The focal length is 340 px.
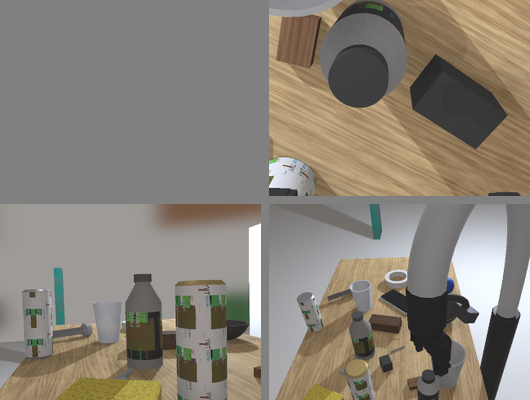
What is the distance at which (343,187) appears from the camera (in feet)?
1.057

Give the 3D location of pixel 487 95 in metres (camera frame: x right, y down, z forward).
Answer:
(0.068, -0.002, 0.262)

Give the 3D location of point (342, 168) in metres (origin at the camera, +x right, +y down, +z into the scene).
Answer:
(-0.054, 0.066, 0.313)

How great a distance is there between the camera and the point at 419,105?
0.795 ft

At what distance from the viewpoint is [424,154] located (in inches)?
12.15

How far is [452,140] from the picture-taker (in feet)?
0.994

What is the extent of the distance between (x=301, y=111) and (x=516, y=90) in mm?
184

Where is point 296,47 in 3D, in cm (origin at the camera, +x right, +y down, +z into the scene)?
(-7.8, -3.8, 25.1)

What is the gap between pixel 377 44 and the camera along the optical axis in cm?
17.6

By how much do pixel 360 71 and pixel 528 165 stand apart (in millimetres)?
219

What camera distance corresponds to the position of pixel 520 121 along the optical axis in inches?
11.67

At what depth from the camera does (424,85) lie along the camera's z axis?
24.9 cm

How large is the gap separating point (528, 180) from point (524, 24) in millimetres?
150

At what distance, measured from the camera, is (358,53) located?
0.527 feet

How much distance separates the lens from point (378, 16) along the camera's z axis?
0.194 m
